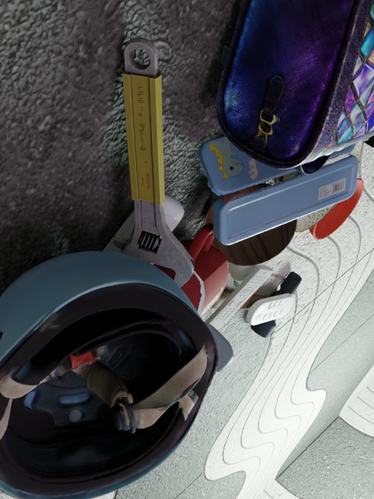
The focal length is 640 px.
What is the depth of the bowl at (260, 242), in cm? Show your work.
Edge pixels: (218, 197), (275, 256)
True size ≈ 10.4 cm
Size in the image = √((275 − 218)² + (256 − 197)²) = 82 px
Distance = focal length × true size / size in the image = 640 × 10.4 / 82 = 81.2 cm
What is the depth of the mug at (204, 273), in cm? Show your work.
Edge pixels: (204, 225), (204, 311)
True size ≈ 10.0 cm
Size in the image = 311 − 225 = 86 px
Distance = focal length × true size / size in the image = 640 × 10.0 / 86 = 74.4 cm
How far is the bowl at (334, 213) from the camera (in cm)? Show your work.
Edge pixels: (364, 185), (313, 237)
True size ≈ 11.7 cm
Size in the image = √((364 − 313)² + (237 − 185)²) = 73 px
Distance = focal length × true size / size in the image = 640 × 11.7 / 73 = 102.6 cm
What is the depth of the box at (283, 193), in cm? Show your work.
Edge pixels: (202, 170), (359, 170)
True size ≈ 18.2 cm
Size in the image = 359 − 202 = 157 px
Distance = focal length × true size / size in the image = 640 × 18.2 / 157 = 74.2 cm
